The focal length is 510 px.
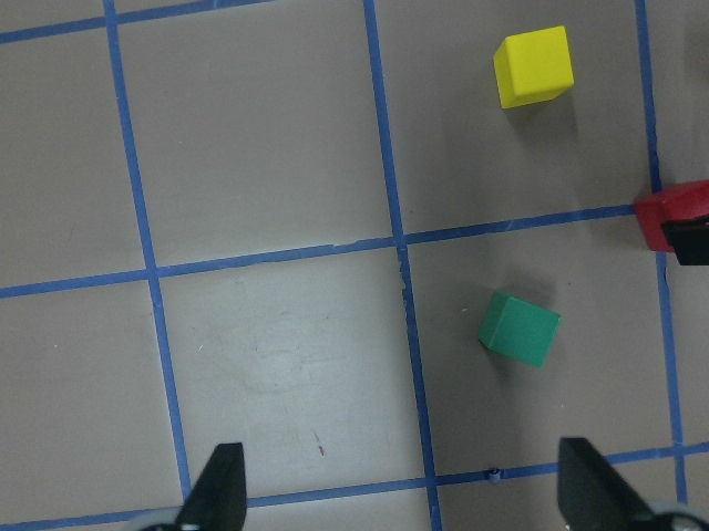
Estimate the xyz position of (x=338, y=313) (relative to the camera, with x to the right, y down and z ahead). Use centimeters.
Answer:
(-1.8, 4.4, 49.1)

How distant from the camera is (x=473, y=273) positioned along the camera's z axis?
48.5cm

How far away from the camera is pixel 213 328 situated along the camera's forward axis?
49.5 cm

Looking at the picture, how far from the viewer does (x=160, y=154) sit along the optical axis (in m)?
0.483

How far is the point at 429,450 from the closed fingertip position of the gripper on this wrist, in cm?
36.5

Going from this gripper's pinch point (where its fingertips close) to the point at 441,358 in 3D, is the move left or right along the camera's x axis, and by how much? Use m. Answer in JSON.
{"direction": "right", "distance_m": 0.068}

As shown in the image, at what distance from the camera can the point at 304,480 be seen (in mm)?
505

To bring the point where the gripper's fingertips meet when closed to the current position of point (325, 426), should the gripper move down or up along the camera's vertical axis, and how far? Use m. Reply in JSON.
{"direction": "down", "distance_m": 0.097}

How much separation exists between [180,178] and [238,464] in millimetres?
396

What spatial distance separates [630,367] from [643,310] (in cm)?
5.6

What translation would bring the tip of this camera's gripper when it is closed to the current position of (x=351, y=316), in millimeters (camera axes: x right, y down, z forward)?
(-18, -10, 331)

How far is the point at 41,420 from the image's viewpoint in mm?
506

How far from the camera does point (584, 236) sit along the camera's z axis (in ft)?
1.577

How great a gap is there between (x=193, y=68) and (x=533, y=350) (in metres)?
0.398

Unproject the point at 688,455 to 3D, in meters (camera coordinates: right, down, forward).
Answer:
(0.320, 0.182, 0.494)

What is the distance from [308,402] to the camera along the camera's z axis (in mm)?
498

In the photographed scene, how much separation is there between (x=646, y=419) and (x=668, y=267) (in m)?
0.148

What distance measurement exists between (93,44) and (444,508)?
554mm

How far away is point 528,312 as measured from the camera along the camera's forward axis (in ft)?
1.433

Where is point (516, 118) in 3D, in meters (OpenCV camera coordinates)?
(0.147, -0.137, 0.474)

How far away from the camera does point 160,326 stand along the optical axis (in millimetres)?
496

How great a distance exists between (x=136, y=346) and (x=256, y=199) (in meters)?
0.185
